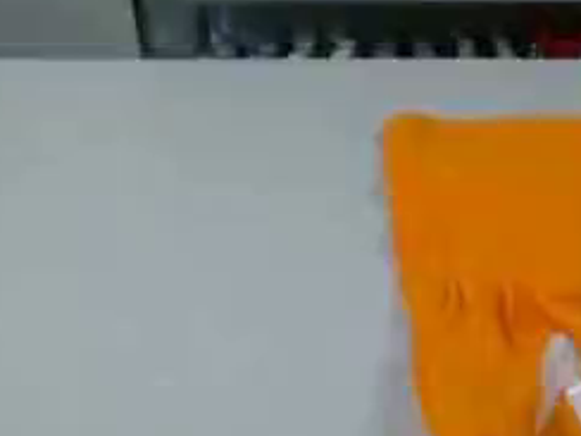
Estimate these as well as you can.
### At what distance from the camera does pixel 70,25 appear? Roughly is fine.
Approx. 79 inches.

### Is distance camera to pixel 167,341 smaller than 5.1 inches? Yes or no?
No.

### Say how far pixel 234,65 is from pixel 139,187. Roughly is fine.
Approx. 9 inches.

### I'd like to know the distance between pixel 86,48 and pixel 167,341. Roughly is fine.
Approx. 71 inches.

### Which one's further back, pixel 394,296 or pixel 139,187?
Pixel 139,187.

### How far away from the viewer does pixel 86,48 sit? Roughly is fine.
Approx. 80 inches.

